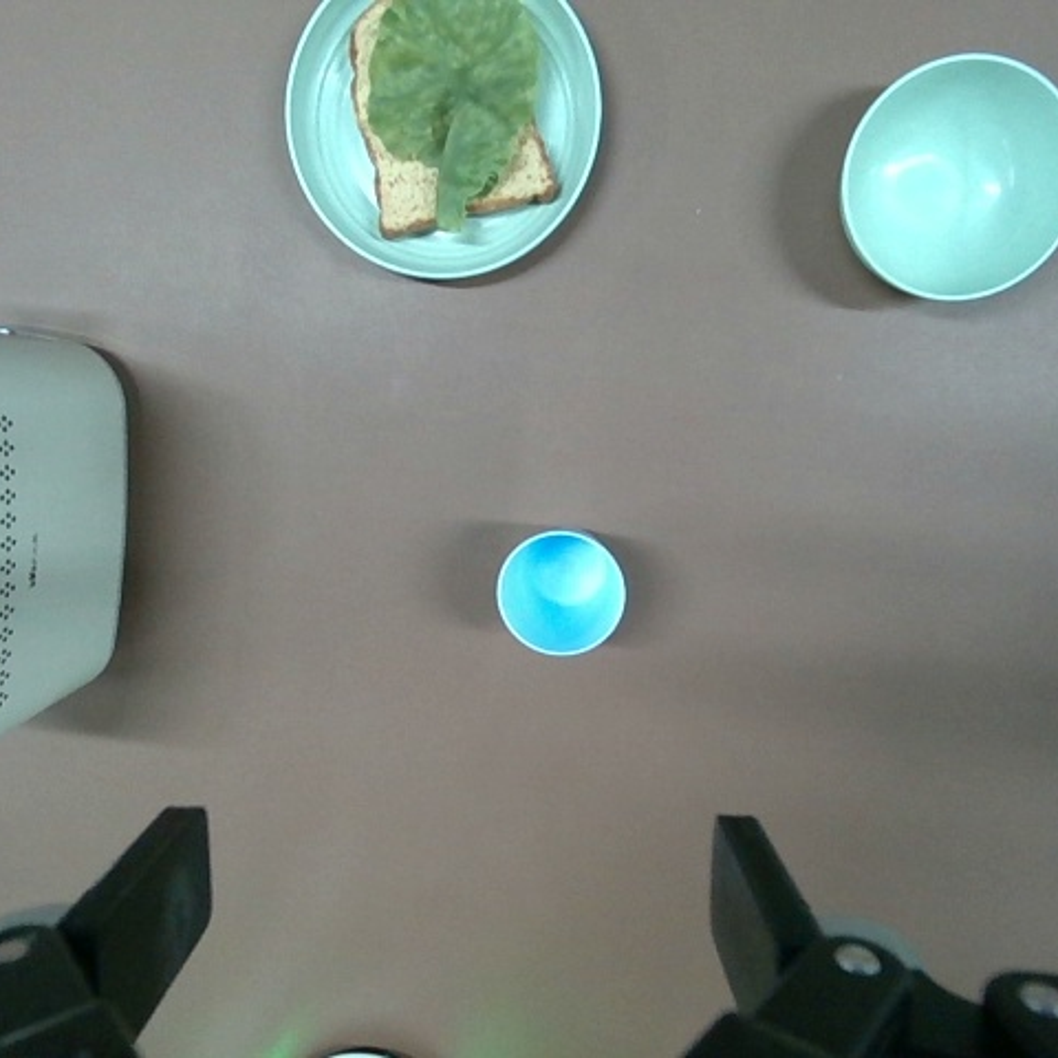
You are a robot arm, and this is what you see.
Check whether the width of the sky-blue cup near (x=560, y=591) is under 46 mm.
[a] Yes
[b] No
b
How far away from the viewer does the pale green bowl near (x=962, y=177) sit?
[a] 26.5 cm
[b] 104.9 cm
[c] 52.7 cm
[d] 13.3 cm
c
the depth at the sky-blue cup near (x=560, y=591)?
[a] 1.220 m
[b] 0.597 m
b
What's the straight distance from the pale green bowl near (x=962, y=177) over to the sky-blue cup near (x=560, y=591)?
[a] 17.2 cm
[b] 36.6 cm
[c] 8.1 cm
b
